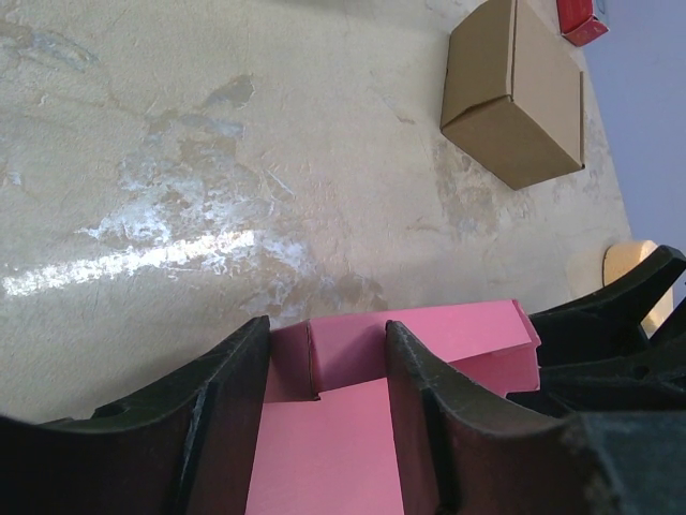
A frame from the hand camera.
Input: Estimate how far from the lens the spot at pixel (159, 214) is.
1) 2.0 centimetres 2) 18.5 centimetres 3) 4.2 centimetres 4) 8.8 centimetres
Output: 2)
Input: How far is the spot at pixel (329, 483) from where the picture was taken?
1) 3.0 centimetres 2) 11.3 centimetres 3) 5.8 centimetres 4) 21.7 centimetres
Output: 4)
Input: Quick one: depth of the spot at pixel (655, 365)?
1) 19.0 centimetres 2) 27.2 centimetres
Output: 1)
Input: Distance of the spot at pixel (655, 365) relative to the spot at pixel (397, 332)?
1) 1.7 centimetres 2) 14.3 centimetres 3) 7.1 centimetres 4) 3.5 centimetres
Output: 2)
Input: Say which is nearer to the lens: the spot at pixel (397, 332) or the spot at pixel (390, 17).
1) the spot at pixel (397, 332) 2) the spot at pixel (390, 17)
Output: 1)
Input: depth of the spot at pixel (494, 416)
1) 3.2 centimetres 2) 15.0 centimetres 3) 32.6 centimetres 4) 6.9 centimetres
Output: 4)
